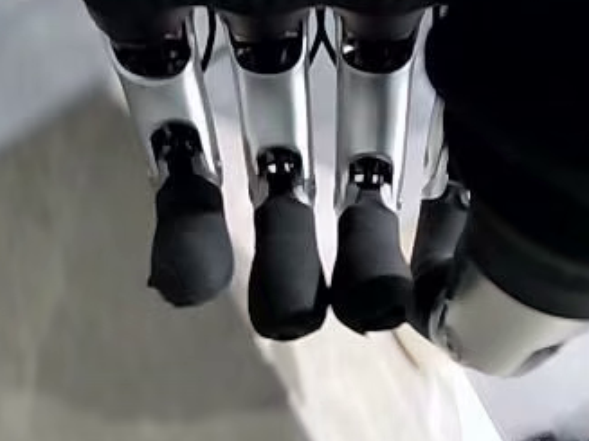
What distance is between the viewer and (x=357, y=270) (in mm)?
123

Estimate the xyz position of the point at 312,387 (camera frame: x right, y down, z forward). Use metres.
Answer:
(0.006, 0.052, 0.170)

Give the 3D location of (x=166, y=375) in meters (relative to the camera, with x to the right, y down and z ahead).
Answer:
(-0.037, 0.045, 0.162)

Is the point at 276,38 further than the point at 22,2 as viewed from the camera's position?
No

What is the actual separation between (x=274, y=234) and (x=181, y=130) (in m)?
0.033

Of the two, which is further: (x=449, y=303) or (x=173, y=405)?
(x=173, y=405)

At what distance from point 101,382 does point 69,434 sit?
1.8 cm

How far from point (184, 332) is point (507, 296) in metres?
0.104

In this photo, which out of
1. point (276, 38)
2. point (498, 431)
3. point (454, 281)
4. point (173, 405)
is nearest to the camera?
point (454, 281)

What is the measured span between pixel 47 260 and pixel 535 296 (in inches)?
5.70

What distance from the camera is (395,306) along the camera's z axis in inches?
4.61

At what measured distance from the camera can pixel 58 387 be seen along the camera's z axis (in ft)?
0.554

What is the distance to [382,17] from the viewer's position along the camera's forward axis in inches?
4.12

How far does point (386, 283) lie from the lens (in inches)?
4.72

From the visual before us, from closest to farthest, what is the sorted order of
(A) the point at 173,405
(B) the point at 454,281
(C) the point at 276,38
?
(B) the point at 454,281, (C) the point at 276,38, (A) the point at 173,405

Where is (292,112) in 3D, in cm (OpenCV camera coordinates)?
(0.0, -2.6, 13.5)

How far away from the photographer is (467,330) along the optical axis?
9.7 centimetres

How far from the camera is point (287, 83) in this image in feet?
0.423

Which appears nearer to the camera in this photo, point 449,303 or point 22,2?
point 449,303

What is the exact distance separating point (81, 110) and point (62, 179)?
0.074 feet

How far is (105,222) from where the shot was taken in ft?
0.557

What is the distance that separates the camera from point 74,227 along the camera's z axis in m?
0.172

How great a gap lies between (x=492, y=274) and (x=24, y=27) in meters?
0.692
